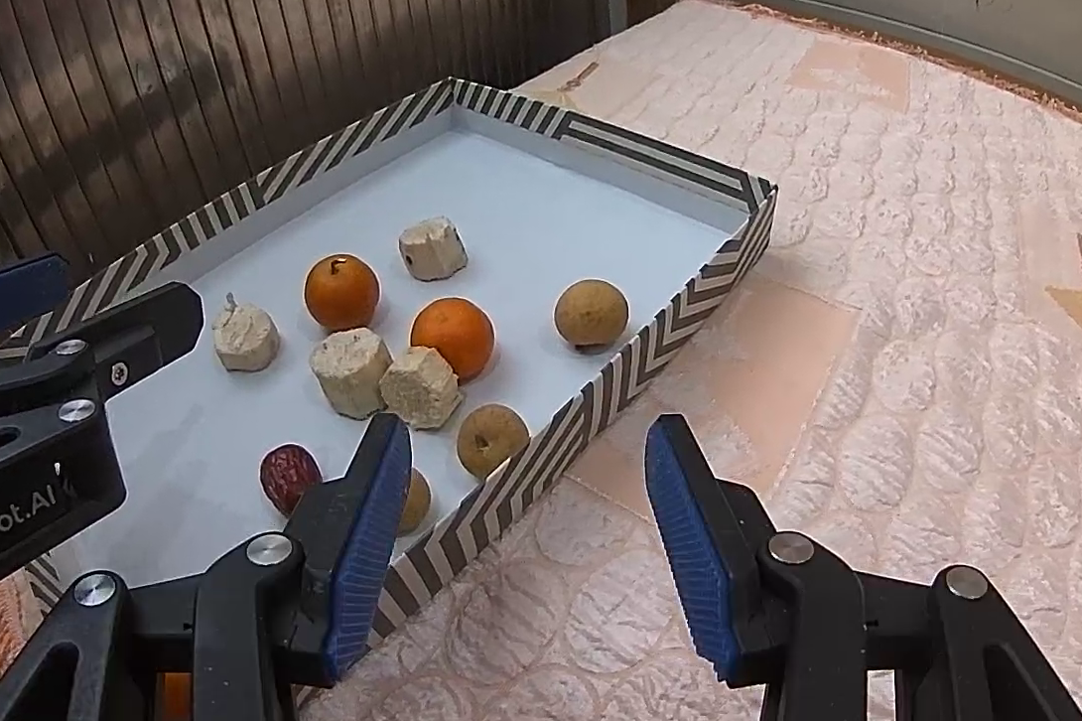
If you read the photo like a line of Hebrew text, does the pink quilted cover at x=979, y=353 come after or before the middle?
[A] after
[B] before
[B]
Which way should the camera pan to bring the pale chunk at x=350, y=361 to the centre of the view, right or left?
[A] left
[B] right
[A]
